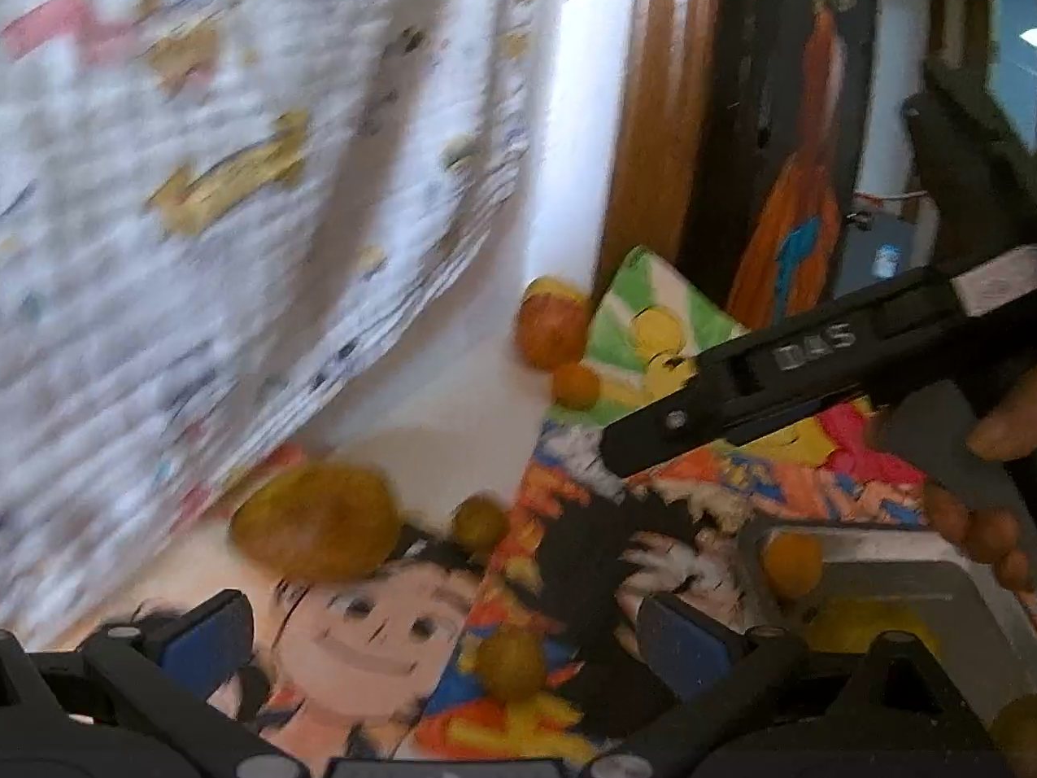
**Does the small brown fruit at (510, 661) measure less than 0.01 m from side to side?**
No.

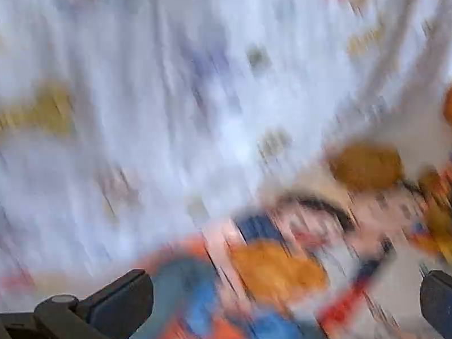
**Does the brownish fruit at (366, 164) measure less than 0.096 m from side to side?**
Yes.

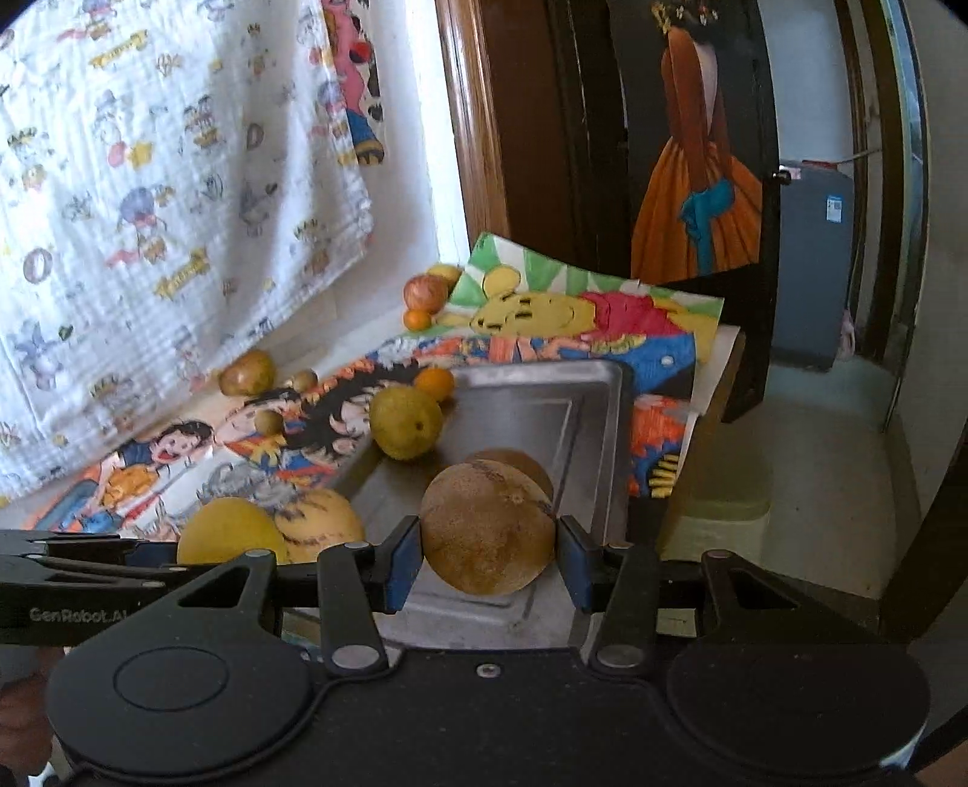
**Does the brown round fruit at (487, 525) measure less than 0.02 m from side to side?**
No.

